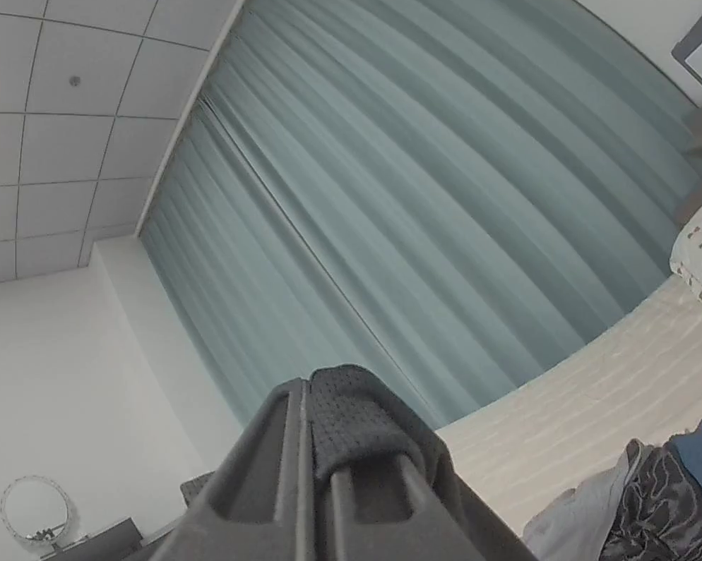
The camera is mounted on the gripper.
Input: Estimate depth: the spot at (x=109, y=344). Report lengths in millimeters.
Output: Somewhere near 2809 mm.
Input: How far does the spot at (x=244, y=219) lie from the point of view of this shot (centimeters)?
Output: The camera is 225.6 cm from the spot at (x=244, y=219).
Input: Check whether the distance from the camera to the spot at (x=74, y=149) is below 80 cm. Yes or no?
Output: No.
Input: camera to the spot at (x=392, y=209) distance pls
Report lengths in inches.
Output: Roughly 66.7 in from the viewpoint.
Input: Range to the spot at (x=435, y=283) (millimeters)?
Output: That's 1678 mm.
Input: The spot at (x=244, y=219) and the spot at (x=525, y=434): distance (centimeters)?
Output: Around 191.1 cm.
